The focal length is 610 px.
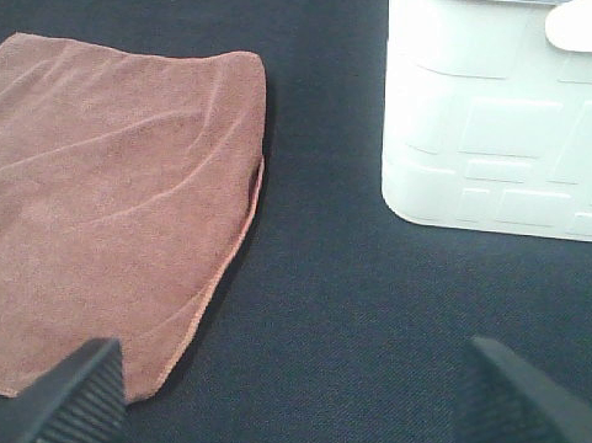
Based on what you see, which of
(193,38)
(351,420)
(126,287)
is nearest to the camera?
(351,420)

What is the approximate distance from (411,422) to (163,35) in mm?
423

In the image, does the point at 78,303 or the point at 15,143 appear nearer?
the point at 78,303

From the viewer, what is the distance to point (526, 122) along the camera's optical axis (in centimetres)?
34.9

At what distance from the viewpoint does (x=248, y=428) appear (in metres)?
0.351

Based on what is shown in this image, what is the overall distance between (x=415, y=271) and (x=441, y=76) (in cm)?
13.9

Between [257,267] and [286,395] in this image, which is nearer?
[286,395]

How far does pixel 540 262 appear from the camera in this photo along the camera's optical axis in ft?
1.384

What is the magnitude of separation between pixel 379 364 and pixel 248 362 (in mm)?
80

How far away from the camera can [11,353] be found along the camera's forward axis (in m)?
0.380

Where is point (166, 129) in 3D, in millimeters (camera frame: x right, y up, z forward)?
(-107, 76, 507)

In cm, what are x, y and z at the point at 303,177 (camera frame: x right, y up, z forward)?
(0.6, 3.4, 47.3)

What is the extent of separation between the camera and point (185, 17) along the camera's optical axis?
606mm

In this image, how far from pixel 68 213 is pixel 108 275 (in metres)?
0.068

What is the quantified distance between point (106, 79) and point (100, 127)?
63mm

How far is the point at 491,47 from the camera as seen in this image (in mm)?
314

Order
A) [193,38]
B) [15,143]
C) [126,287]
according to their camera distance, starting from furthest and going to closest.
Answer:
[193,38]
[15,143]
[126,287]

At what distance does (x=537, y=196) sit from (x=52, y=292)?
0.322m

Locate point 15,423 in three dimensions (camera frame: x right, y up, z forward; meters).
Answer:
(-0.037, -0.027, 0.081)

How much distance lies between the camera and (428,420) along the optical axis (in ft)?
1.160

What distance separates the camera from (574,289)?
1.337 feet

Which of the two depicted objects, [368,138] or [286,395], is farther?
[368,138]

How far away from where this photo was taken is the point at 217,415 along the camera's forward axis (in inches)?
14.03
